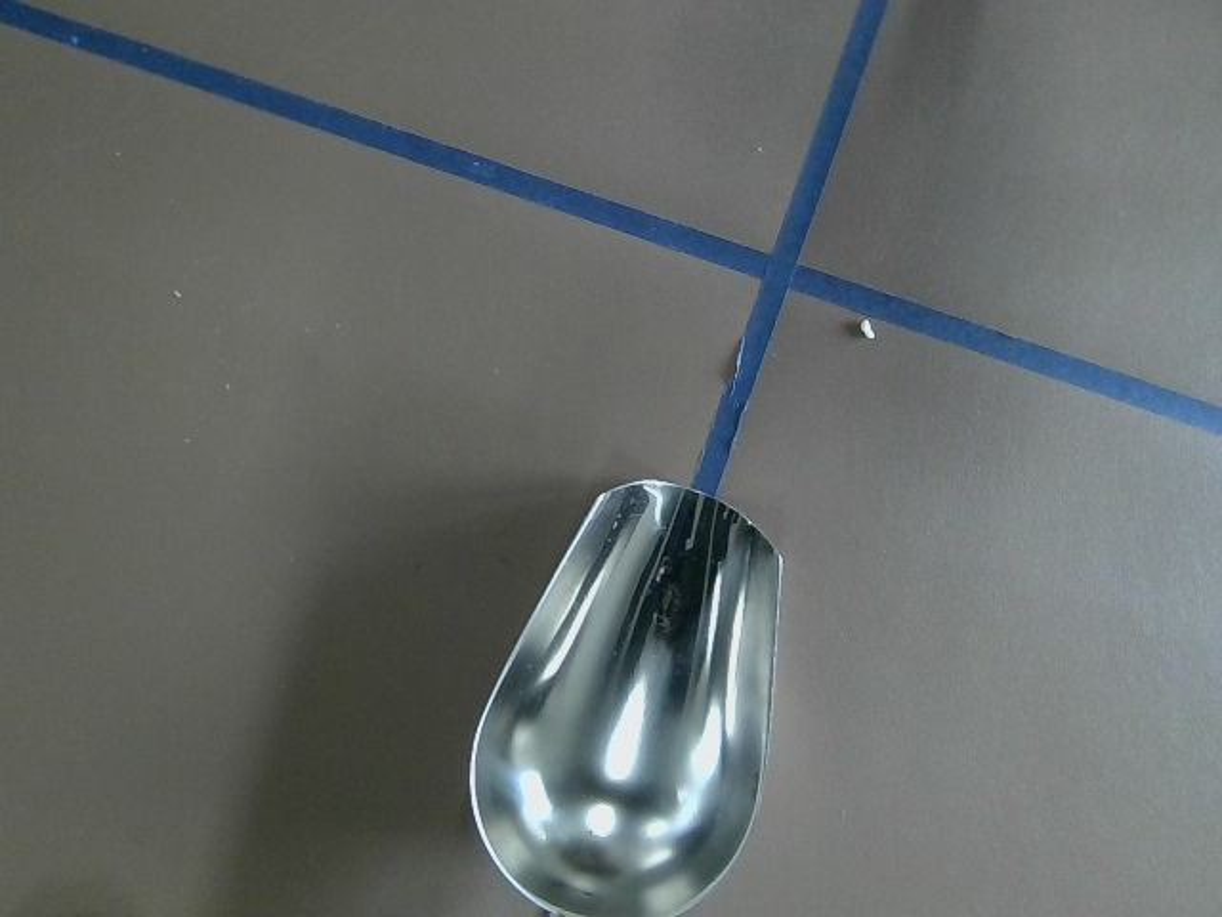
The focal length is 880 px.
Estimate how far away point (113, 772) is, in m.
0.338
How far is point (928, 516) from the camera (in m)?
0.336
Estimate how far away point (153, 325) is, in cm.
34.1
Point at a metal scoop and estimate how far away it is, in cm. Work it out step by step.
Location: (621, 740)
Opposite edges: (499, 681), (769, 721)
Size in pixels = √((769 − 499)² + (721 − 681)²) = 273 px
True size ≈ 9.7 cm
Distance = focal length × true size ÷ size in pixels = 880 × 9.7 ÷ 273 = 31.3 cm
